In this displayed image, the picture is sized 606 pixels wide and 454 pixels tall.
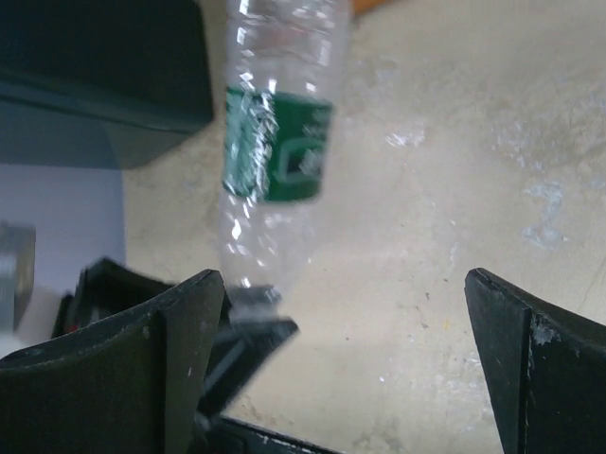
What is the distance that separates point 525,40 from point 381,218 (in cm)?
21.5

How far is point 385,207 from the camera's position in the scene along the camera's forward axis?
1.435 feet

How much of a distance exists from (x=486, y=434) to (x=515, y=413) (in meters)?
0.32

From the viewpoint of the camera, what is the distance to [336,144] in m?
0.48

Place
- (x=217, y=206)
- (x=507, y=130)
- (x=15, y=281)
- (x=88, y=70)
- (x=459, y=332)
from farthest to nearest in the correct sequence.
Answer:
(x=217, y=206) > (x=88, y=70) > (x=459, y=332) > (x=507, y=130) > (x=15, y=281)

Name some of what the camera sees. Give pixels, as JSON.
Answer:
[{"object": "bottle", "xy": [279, 142]}]

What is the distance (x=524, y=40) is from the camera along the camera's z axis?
341 millimetres

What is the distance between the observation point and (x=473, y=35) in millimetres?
372

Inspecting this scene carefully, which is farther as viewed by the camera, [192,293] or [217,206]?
[217,206]

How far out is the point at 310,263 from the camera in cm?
51.1

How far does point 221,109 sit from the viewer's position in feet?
2.07

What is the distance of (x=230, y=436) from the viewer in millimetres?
606

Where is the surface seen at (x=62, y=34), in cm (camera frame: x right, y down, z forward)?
(-26.7, -21.5, 48.7)

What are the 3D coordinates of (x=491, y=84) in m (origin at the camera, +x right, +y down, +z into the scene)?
(0.174, -0.131, 0.360)

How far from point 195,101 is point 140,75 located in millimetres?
84

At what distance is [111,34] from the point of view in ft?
1.75

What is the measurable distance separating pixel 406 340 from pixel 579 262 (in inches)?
7.20

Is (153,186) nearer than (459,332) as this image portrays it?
No
